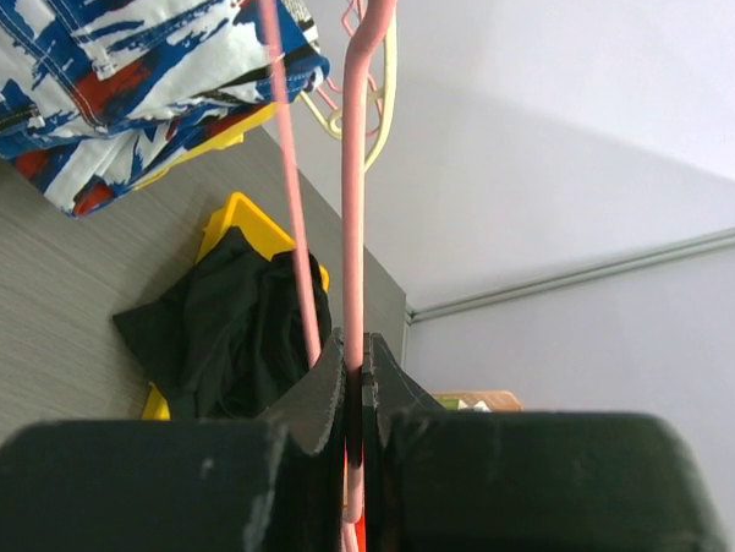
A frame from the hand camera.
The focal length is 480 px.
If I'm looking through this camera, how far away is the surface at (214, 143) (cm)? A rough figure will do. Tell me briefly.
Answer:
Around 45 centimeters.
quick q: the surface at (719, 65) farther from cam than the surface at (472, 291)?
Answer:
no
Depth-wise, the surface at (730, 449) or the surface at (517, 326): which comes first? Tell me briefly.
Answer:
Looks like the surface at (730, 449).
